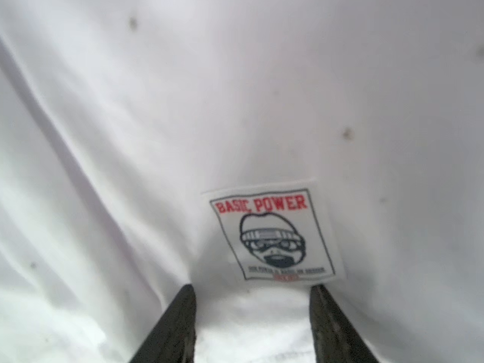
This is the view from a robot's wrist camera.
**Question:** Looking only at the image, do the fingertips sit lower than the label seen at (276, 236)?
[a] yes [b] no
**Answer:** a

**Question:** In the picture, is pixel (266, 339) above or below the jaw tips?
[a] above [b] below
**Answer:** b

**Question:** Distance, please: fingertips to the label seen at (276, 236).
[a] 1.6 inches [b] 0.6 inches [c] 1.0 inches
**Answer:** c

